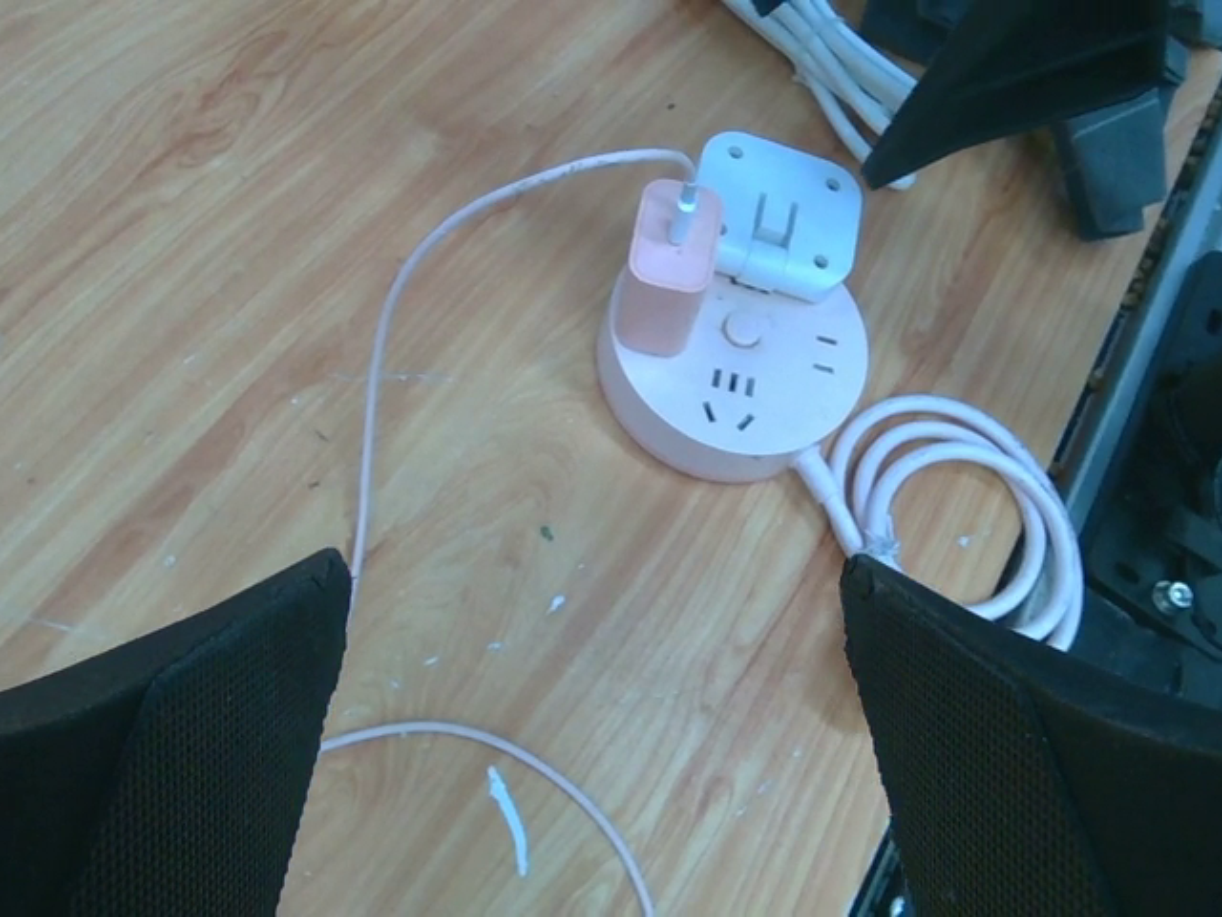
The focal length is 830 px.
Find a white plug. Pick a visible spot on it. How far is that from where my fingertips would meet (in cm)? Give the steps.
Where the fingertips would meet: pixel (591, 569), depth ≈ 14.9 cm
White plug: pixel (730, 352), depth ≈ 30.3 cm
Ahead = object depth - fingertip depth = 30.3 - 14.9 = 15.4 cm
Right of the fingertips ≈ 5.0 cm
Down from the fingertips ≈ -6.0 cm
Total distance = sqrt(ahead^2 + right^2 + down^2) = sqrt(15.4^2 + 5.0^2 + (-6.0)^2) = 17.3 cm
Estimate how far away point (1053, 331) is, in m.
0.371
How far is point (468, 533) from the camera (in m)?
0.292
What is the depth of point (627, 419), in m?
0.309
